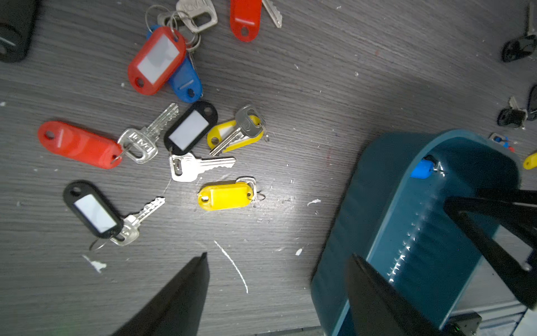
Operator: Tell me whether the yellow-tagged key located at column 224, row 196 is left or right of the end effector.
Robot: That's left.
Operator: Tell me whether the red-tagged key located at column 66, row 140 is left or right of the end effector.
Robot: That's left.
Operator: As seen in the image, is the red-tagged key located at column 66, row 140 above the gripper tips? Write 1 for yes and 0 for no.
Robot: 1.
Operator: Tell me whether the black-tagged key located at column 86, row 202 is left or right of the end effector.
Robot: That's left.
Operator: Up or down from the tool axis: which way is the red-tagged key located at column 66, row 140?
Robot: It's up in the gripper's frame.
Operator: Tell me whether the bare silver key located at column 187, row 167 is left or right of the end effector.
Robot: That's left.
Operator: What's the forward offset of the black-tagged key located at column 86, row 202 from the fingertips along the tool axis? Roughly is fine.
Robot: That'd be 5 cm.
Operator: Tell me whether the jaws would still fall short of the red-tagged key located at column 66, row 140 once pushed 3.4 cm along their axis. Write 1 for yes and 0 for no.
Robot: 1
